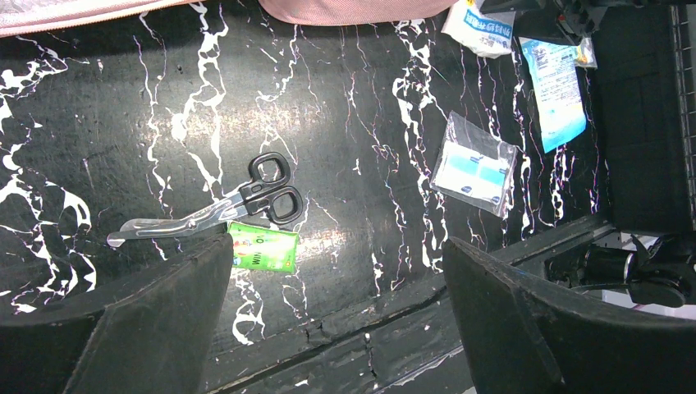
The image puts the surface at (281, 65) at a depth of 307 millimeters.
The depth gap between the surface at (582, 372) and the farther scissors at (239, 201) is 224 millimeters.
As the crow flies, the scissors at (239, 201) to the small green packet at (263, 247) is 43 millimeters.
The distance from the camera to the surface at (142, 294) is 84 millimeters.
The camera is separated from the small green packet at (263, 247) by 281 millimeters.
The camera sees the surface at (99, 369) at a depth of 68 millimeters.
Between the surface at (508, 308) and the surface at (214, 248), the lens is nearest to the surface at (508, 308).
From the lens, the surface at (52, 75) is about 231 millimeters away.
